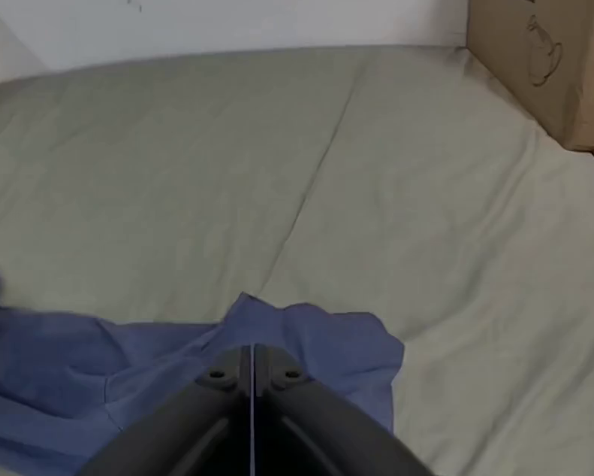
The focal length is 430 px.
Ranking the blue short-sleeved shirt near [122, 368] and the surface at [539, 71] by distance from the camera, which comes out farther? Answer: The surface at [539, 71].
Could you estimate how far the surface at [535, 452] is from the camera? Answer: 27.2 centimetres.
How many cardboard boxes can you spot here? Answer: Just one.
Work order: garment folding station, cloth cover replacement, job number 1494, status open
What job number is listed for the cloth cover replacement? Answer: The job number listed is 1494.
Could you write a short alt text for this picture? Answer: A dark gripper hovers over a crumpled piece of blue fabric on a wrinkled, greenish-beige cloth.
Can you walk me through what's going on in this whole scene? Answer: A dark two-fingered gripper reaches in from the bottom of the frame, above some rumpled blue fabric. The fabric lies on a creased, greenish-beige cloth that covers most of the view. A brown cardboard box with a drawing on its side sits in the top right corner, and a pale surface runs along the top.
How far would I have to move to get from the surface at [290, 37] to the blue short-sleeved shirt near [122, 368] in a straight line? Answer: 100.5 centimetres.
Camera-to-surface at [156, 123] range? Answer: 72.5 centimetres.
